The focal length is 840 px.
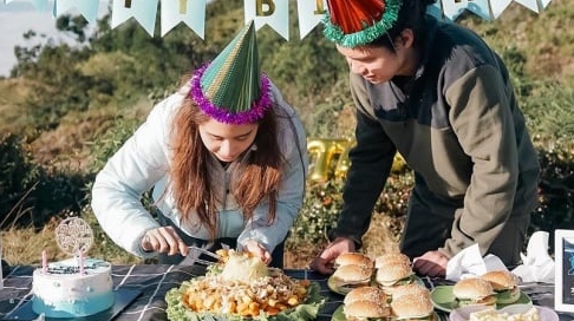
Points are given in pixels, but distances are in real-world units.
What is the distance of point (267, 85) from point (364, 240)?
10.2 ft

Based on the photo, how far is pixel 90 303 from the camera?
2.34 meters

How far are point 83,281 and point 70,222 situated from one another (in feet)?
0.60

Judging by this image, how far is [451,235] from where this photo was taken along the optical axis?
2.85 metres

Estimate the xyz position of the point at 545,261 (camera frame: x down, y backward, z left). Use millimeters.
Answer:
(308, -2557, -787)

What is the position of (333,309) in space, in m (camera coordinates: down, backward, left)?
(0.42, -2.35, -0.13)

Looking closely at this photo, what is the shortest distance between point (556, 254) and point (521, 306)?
0.17 m

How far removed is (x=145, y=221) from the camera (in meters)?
2.65

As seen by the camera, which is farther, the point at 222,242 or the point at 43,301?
the point at 222,242

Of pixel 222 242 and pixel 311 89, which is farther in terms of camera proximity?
pixel 311 89

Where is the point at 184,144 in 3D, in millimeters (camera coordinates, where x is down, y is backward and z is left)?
(-51, -2665, 323)

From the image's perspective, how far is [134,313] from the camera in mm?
2345

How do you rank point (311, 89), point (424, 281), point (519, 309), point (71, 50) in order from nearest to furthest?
point (519, 309), point (424, 281), point (311, 89), point (71, 50)

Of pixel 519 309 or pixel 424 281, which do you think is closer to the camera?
pixel 519 309

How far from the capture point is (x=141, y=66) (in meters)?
9.94

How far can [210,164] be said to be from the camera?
2770mm

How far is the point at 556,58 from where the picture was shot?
29.2 feet

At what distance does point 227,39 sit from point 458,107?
7777 mm

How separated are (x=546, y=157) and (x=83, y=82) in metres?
6.19

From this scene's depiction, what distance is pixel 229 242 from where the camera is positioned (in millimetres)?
2944

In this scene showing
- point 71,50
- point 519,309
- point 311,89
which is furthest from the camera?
point 71,50

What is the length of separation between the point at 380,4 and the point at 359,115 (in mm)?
672

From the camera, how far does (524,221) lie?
2911 millimetres
